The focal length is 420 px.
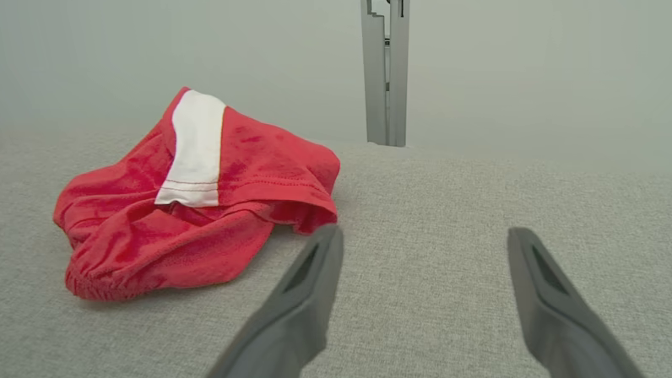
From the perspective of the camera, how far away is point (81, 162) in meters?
0.463

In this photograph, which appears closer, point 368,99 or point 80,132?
point 80,132

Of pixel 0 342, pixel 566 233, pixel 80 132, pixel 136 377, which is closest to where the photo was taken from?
pixel 136 377

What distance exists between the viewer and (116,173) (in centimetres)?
32.9

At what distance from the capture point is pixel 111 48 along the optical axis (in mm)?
862

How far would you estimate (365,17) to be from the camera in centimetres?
69.9

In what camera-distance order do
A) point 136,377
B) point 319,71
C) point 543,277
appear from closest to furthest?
point 543,277 < point 136,377 < point 319,71

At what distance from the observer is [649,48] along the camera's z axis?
22.93 inches

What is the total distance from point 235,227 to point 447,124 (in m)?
0.549

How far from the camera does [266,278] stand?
28.2 cm

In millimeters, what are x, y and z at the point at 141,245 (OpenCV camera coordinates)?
(-114, 34, 271)

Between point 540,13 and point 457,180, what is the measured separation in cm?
40.7

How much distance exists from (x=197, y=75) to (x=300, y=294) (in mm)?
824

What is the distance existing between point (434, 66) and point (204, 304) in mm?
570

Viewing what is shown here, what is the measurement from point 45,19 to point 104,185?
731 millimetres

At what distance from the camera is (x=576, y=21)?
0.600 metres

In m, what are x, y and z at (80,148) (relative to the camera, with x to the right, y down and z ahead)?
(-0.272, -0.043, 0.502)

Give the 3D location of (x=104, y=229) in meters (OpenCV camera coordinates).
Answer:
(-0.134, 0.024, 0.270)

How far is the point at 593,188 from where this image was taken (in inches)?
14.06

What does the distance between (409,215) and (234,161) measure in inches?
5.35

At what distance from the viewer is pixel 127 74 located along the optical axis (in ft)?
2.892

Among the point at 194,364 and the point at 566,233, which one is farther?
the point at 566,233

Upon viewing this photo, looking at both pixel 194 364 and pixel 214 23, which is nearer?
pixel 194 364
